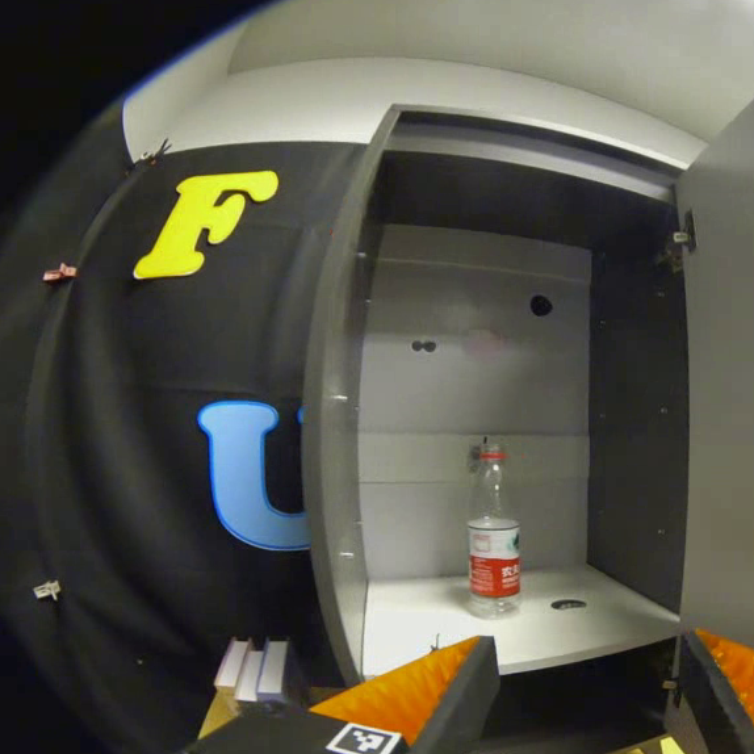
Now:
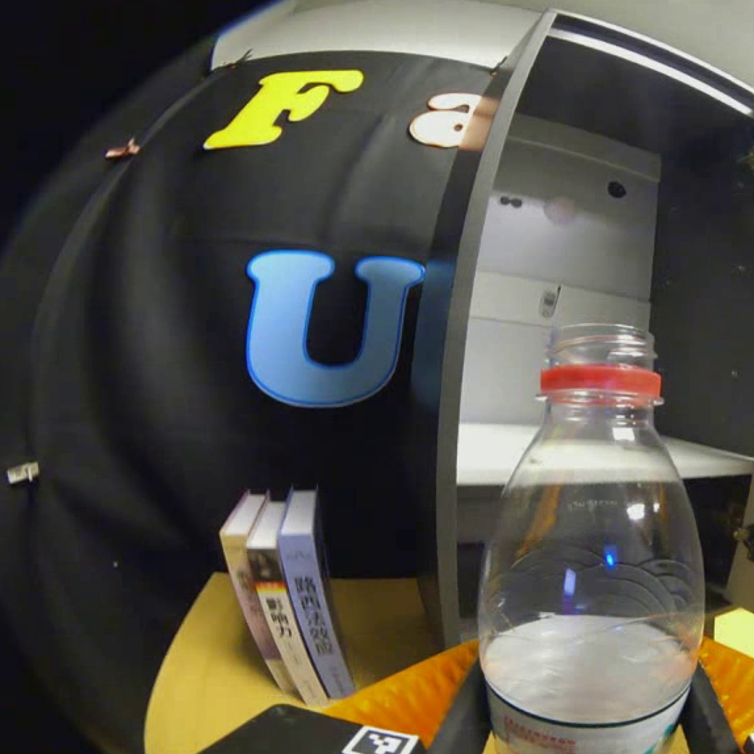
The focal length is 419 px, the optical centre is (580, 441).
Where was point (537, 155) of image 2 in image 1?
[442, 277]
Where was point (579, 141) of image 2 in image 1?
[494, 251]
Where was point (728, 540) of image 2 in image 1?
[660, 687]
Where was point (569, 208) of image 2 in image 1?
[487, 336]
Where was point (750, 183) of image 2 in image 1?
[670, 291]
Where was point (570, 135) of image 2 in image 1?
[477, 244]
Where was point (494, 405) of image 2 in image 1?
[435, 556]
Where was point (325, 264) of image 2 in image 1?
[269, 414]
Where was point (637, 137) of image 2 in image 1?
[553, 235]
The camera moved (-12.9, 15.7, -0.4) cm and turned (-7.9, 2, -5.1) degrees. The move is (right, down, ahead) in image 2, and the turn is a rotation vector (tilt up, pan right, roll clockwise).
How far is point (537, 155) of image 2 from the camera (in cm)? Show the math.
Match in image 1: (442, 277)
Lens distortion: too large to triangulate
Depth by eye ≈ 55.4 cm
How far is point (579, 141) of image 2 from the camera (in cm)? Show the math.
Match in image 1: (494, 251)
Lens distortion: too large to triangulate
Depth by eye ≈ 57.7 cm
